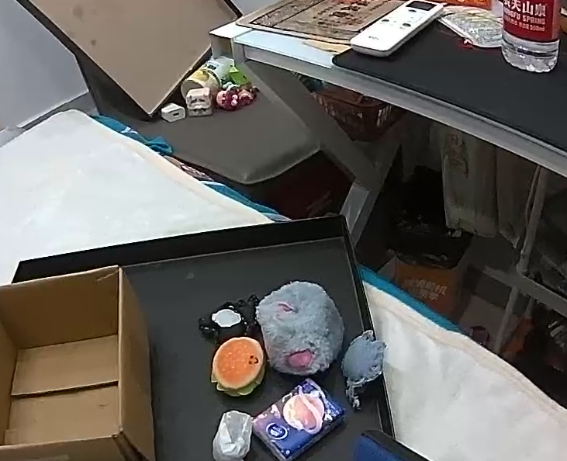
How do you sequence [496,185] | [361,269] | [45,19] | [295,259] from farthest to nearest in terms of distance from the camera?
[45,19] > [496,185] > [295,259] > [361,269]

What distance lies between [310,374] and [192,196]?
0.34m

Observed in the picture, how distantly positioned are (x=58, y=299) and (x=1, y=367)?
0.314 ft

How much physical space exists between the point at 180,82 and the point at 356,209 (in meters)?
0.42

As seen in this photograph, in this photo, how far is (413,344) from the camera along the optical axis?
0.57m

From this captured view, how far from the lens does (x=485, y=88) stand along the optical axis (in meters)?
0.52

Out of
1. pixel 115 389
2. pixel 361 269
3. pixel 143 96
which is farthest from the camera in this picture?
pixel 143 96

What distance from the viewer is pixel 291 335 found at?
0.53m

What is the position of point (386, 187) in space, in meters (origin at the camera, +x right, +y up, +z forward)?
(0.199, 0.084, 1.099)

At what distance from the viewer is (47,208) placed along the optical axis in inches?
32.74

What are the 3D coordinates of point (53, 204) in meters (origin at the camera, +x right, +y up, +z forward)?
(-0.348, 0.045, 0.835)

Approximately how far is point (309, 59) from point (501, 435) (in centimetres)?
41.5

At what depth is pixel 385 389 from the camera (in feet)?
1.66

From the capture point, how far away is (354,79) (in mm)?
580

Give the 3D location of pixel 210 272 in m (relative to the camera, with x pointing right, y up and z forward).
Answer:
(-0.086, -0.050, 0.681)

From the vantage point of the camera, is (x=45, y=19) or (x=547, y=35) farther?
(x=45, y=19)

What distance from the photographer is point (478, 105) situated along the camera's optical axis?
490 mm

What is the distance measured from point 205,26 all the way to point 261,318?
0.82 m

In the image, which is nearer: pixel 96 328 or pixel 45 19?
pixel 96 328

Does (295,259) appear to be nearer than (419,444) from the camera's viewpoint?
No

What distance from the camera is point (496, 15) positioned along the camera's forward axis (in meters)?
0.66

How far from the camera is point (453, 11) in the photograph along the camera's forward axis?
66.9 centimetres

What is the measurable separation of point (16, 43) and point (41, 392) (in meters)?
1.63
